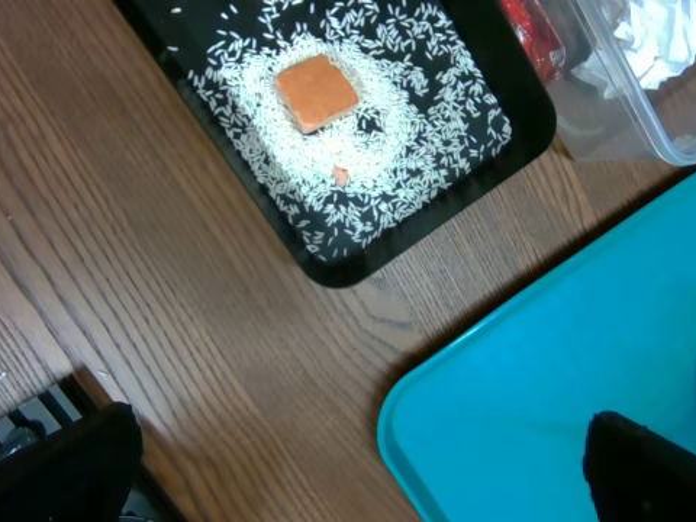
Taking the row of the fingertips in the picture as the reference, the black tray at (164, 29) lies above it.
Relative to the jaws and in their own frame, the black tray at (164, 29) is 121 millimeters left, 74 millimeters up and 246 millimeters forward.
